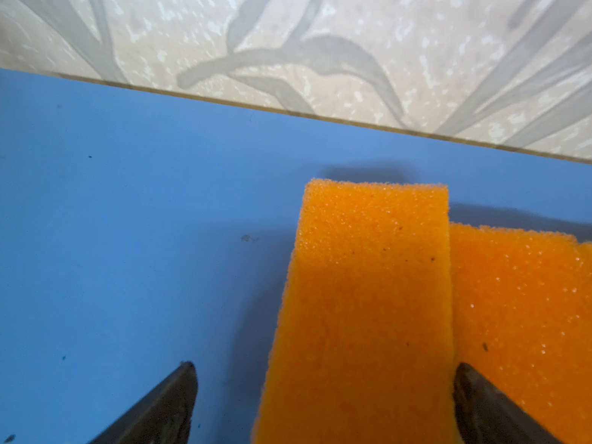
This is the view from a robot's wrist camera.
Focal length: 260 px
Which is closer to your fingertips, the blue board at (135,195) or the fuzzy orange sponge at (372,282)?
Answer: fuzzy orange sponge
